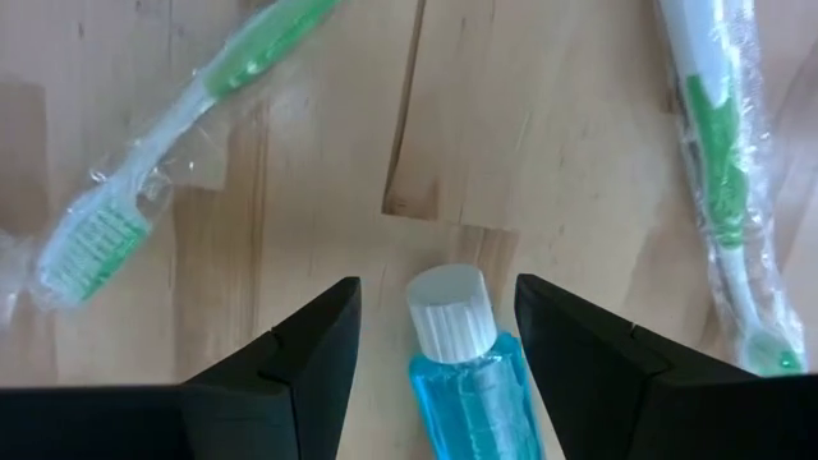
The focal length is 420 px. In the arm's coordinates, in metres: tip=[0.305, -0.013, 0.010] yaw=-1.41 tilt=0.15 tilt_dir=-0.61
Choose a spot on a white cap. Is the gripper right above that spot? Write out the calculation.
White cap: at (449, 311)
Going straight down, the gripper lands at: (435, 275)
Offset right in the picture ~ 0.003 m
Offset up in the picture ~ -0.008 m
Picture right, in the arm's axes = (cos(yaw), sin(yaw)) = (cos(-1.41), sin(-1.41)) = (0.160, -0.987)
Picture up, in the arm's axes = (-sin(yaw), cos(yaw)) = (0.987, 0.160)
Move = offset right * picture right + offset up * picture up = 0.003 * (0.160, -0.987) + (-0.008) * (0.987, 0.160) = (-0.007, -0.004) m
Target = tip + move = (0.305, -0.013) + (-0.007, -0.004) = (0.298, -0.017) m
Distance to move = sqrt((-0.007)**2 + (-0.004)**2) = 0.008 m
Lined up (within 0.02 m)? 0.008 < 0.02, so yes
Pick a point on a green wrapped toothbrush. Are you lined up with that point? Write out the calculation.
Green wrapped toothbrush: at (154, 152)
Going straight down, the gripper lands at: (435, 275)
Offset right in the picture ~ -0.075 m
Offset up in the picture ~ 0.036 m
Picture right, in the arm's axes = (cos(yaw), sin(yaw)) = (cos(-1.41), sin(-1.41)) = (0.160, -0.987)
Picture up, in the arm's axes = (-sin(yaw), cos(yaw)) = (0.987, 0.160)
Move = offset right * picture right + offset up * picture up = -0.075 * (0.160, -0.987) + 0.036 * (0.987, 0.160) = (0.024, 0.080) m
Target = tip + move = (0.305, -0.013) + (0.024, 0.080) = (0.329, 0.067) m
Distance to move = sqrt(0.024**2 + 0.080**2) = 0.084 m
Lined up (within 0.02 m)? 0.084 >= 0.02, so no
